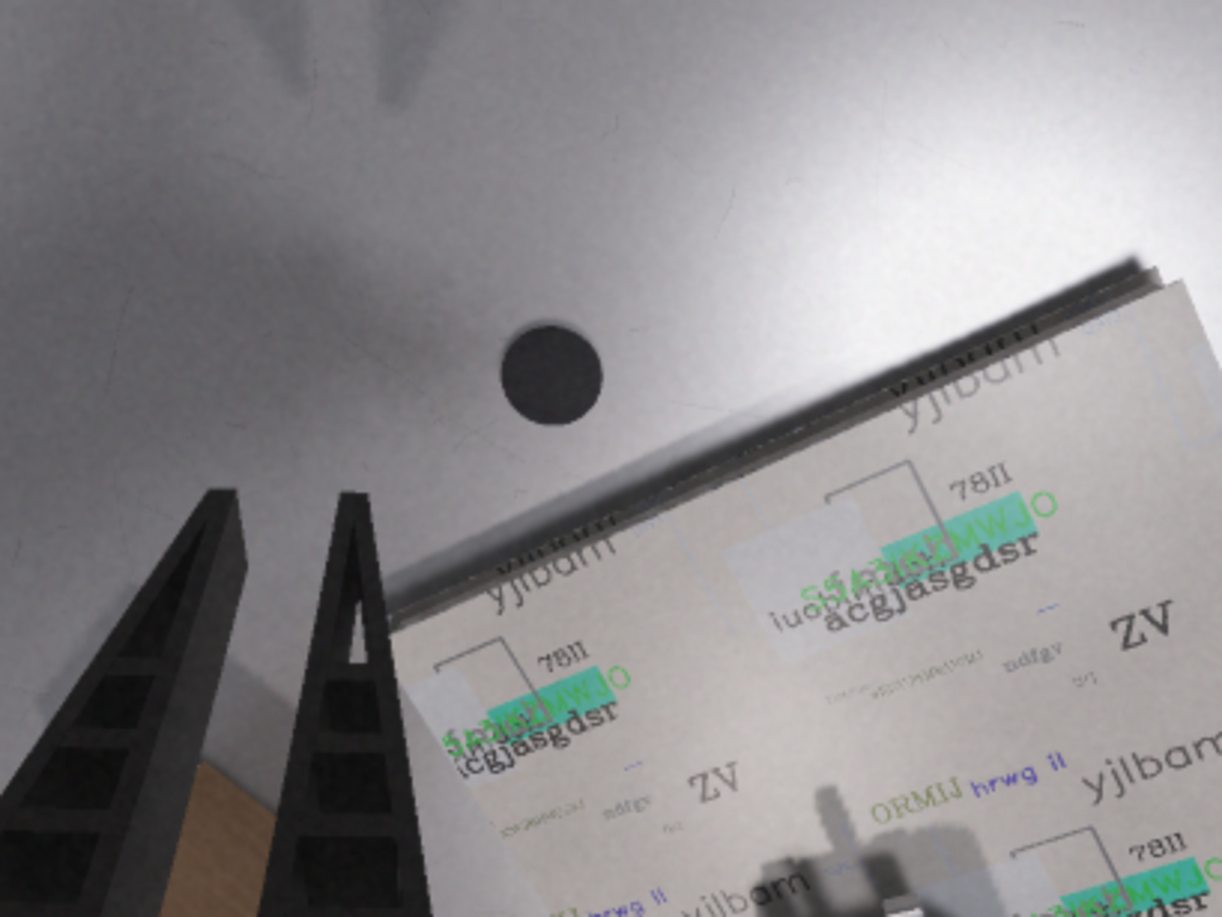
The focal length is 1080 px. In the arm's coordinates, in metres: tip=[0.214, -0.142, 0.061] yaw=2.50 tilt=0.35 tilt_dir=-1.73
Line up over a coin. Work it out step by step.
Coin: pixel (551, 374)
Spot straight below the gripper: (426, 366)
Error right in the picture ≈ 0.023 m
Error up in the picture ≈ 0.001 m
Picture right, in the arm's axes = (cos(yaw), sin(yaw)) = (cos(2.50), sin(2.50)) = (-0.801, 0.598)
Picture up, in the arm's axes = (-sin(yaw), cos(yaw)) = (-0.598, -0.801)
Move = error right × picture right + error up × picture up = 0.023 × (-0.801, 0.598) + 0.001 × (-0.598, -0.801) = (-0.019, 0.013) m
New position = tip + move = (0.214, -0.142) + (-0.019, 0.013) = (0.195, -0.129) m
Length of the move = √((-0.019)² + 0.013²) = 0.023 m
Lined up before the move (within 0.02 m)? 0.023 ≥ 0.02, so no
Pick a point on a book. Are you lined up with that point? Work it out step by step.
Book: pixel (975, 736)
Spot straight below the gripper: (426, 366)
Error right in the picture ≈ 0.105 m
Error up in the picture ≈ -0.059 m
Picture right, in the arm's axes = (cos(yaw), sin(yaw)) = (cos(2.50), sin(2.50)) = (-0.801, 0.598)
Picture up, in the arm's axes = (-sin(yaw), cos(yaw)) = (-0.598, -0.801)
Move = error right × picture right + error up × picture up = 0.105 × (-0.801, 0.598) + (-0.059) × (-0.598, -0.801) = (-0.049, 0.110) m
New position = tip + move = (0.214, -0.142) + (-0.049, 0.110) = (0.165, -0.032) m
Length of the move = √((-0.049)² + 0.110²) = 0.120 m
Lined up (within 0.02 m)? 0.120 ≥ 0.02, so no
